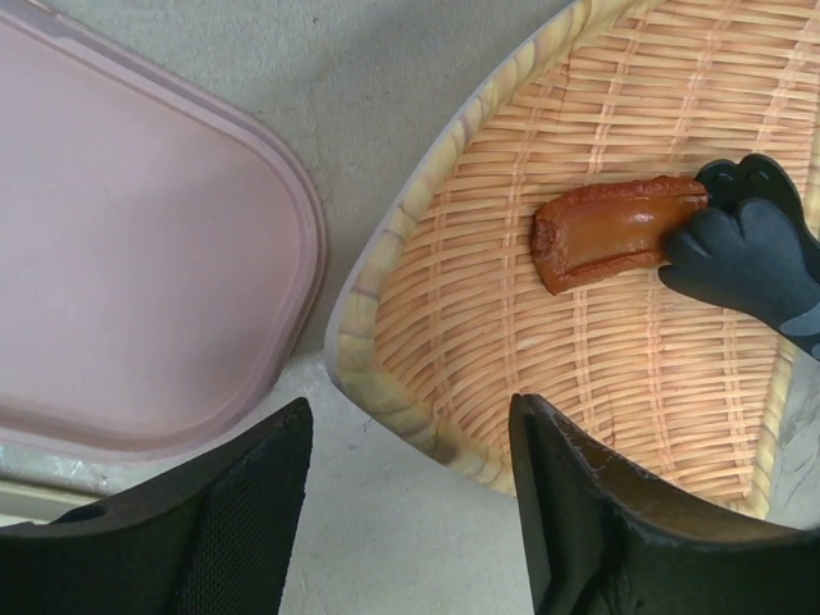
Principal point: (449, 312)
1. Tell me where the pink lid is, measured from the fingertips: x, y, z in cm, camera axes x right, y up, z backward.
(-7.9, 4.6, 0.8)
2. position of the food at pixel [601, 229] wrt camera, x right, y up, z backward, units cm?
(5.0, 2.7, -18.2)
